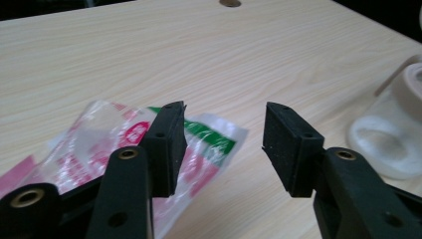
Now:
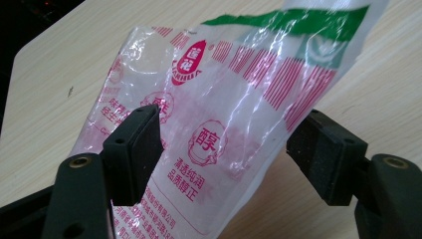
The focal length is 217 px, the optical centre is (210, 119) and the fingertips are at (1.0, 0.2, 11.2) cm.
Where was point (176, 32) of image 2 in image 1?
[127, 108]
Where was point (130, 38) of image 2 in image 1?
[93, 106]
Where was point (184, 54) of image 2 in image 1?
[131, 127]
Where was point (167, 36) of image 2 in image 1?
[121, 110]
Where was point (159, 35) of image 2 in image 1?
[116, 109]
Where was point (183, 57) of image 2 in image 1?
[130, 129]
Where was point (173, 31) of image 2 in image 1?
[126, 108]
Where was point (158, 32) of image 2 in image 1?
[115, 106]
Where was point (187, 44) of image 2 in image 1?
[134, 120]
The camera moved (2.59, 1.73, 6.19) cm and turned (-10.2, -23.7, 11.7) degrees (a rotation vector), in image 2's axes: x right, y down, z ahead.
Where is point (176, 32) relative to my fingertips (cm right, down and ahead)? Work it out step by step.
In image 1: (127, 108)
Lens distortion: small
Without the rotation = (127, 108) rotated by (10.2, 23.7, -11.7) degrees = (215, 78)
Shift in y = 78 − 32 = 46 px
Pixels from centre = 78 − 119 = -41 px
Depth = (focal length × move down − pixels from centre × move ahead) ÷ shift = (217 × 1.73 − (-41) × 6.19) ÷ 46 = (375.41 − (-253.79)) ÷ 46 = 629.2 ÷ 46 = 13.7 cm
Right of the camera = (x − centre x) × depth ÷ focal length = (176 − 210) × 13.7 ÷ 217 = -2.1 cm
Down from the camera = (y − centre y) × depth ÷ focal length = (32 − 119) × 13.7 ÷ 217 = -5.5 cm
Offset = (right, down, depth) − fingertips = (-2.1, -5.5, 13.7) − (1.0, 0.2, 11.2) = (-3.1, -5.7, 2.5) cm
Would the fingertips close on that exact spot? no
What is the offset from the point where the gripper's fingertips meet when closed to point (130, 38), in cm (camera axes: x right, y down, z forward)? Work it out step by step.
In image 1: (93, 106)
Lens distortion: small
Without the rotation = (93, 106) rotated by (10.2, 23.7, -11.7) degrees = (187, 83)
Shift in x = 187 − 130 = 57 px
Pixels from centre = 187 − 210 = -23 px
Depth = (focal length × move right − pixels from centre × move ahead) ÷ shift = (217 × 2.59 − (-23) × 6.19) ÷ 57 = (562.03 − (-142.37)) ÷ 57 = 704.4 ÷ 57 = 12.4 cm
Right of the camera = (x − centre x) × depth ÷ focal length = (130 − 210) × 12.4 ÷ 217 = -4.6 cm
Down from the camera = (y − centre y) × depth ÷ focal length = (38 − 119) × 12.4 ÷ 217 = -4.6 cm
Offset = (right, down, depth) − fingertips = (-4.6, -4.6, 12.4) − (1.0, 0.2, 11.2) = (-5.6, -4.8, 1.2) cm
Would the fingertips close on that exact spot? no
